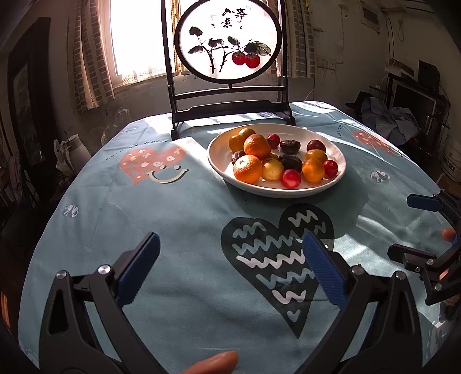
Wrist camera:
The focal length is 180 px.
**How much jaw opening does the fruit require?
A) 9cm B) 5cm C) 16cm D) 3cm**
D) 3cm

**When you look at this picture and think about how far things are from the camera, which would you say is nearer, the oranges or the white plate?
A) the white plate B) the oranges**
B) the oranges

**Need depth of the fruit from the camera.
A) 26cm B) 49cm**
A) 26cm

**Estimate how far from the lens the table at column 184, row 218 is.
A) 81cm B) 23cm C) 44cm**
B) 23cm

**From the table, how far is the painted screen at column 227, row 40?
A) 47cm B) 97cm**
A) 47cm

